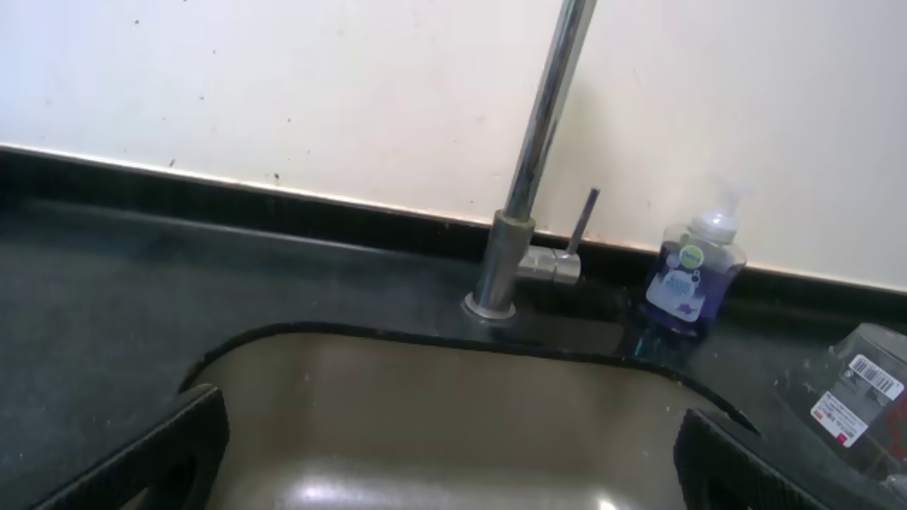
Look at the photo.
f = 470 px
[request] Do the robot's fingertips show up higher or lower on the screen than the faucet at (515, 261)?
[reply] lower
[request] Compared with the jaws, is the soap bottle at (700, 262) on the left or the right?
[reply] right
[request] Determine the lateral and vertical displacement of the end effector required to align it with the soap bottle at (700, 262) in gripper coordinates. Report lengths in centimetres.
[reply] right 23.3 and down 13.7
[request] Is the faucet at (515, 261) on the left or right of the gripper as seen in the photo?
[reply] right
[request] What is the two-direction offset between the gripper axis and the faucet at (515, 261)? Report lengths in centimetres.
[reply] right 4.9 and down 11.3
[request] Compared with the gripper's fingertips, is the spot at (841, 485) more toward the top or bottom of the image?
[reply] bottom
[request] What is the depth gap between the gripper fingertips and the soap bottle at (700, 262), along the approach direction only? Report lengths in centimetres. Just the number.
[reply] 32.5
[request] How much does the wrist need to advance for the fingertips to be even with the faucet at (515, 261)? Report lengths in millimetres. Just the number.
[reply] 280
